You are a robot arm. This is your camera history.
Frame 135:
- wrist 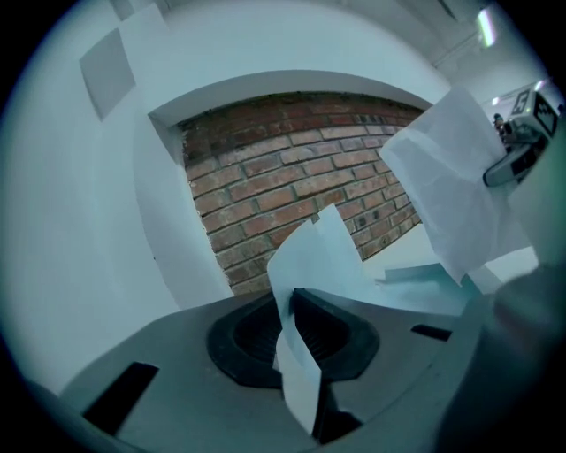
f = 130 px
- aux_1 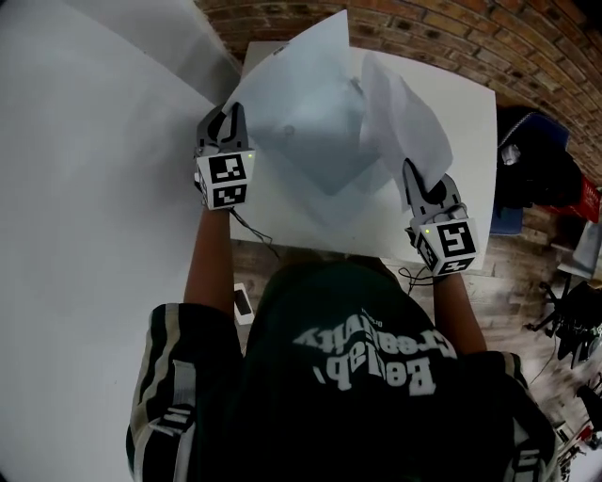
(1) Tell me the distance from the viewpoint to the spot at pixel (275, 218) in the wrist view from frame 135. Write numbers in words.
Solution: forty centimetres
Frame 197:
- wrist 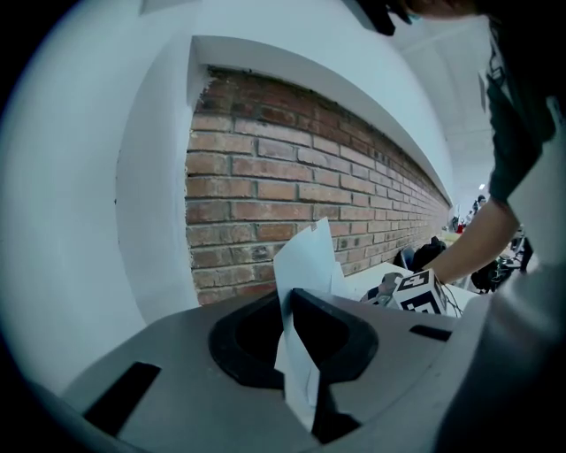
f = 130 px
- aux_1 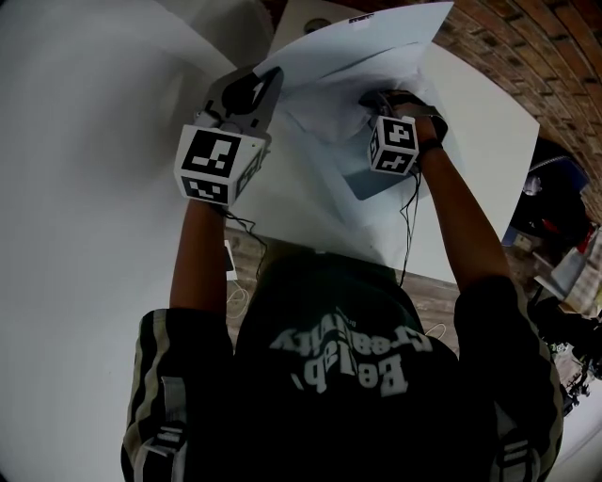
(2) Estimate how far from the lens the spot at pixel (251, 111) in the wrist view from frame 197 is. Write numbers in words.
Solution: thirty centimetres
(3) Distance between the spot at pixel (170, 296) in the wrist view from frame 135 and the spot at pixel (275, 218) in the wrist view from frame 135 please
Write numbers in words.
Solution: thirty-two centimetres
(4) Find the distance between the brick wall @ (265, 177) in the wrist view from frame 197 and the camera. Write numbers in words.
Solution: thirty-five centimetres
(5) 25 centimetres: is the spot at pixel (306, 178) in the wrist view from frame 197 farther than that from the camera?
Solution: yes
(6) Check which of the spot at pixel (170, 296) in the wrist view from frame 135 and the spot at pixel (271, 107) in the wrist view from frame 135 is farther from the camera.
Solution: the spot at pixel (271, 107) in the wrist view from frame 135
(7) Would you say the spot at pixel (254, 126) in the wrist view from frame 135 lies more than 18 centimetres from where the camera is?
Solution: yes
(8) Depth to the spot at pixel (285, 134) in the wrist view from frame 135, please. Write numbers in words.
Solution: forty centimetres
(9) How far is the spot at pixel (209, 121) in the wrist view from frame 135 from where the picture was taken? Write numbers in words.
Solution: thirty-five centimetres
